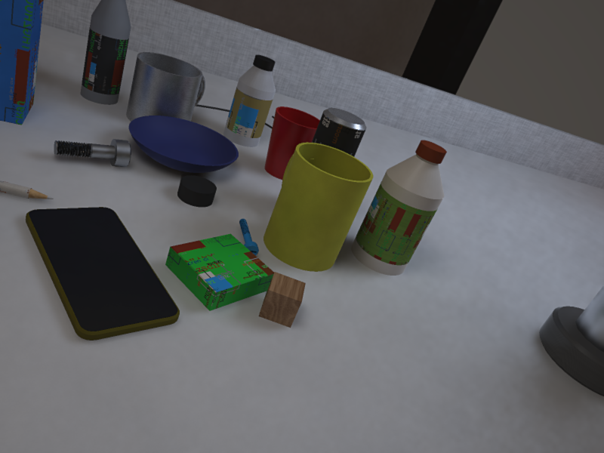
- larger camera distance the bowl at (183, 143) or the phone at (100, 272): bowl
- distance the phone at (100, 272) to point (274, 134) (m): 0.346
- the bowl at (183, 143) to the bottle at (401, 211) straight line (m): 0.316
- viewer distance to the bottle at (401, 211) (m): 0.537
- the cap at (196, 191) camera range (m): 0.550
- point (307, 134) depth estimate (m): 0.664
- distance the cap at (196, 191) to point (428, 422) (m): 0.327
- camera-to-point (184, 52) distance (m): 1.015
